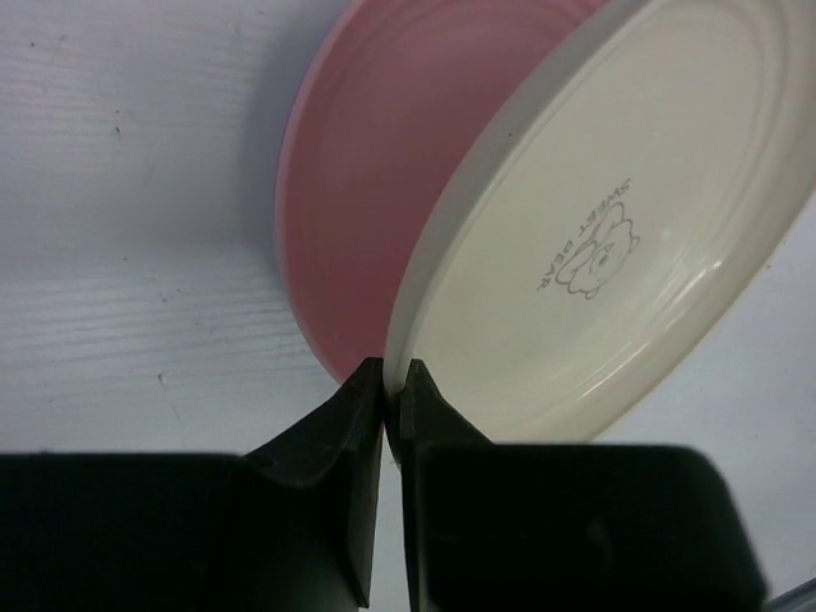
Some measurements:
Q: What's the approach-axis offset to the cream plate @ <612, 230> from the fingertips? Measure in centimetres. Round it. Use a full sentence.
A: Depth-wise, along the approach, the cream plate @ <612, 230> lies in front of the fingers by 5 cm.
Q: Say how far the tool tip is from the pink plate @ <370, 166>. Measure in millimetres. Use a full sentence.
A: From the end effector fingertips to the pink plate @ <370, 166> it is 86 mm.
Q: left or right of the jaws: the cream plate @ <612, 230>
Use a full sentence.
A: To reach the cream plate @ <612, 230>, the hand has to go right.
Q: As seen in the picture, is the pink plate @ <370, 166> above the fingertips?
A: Yes.
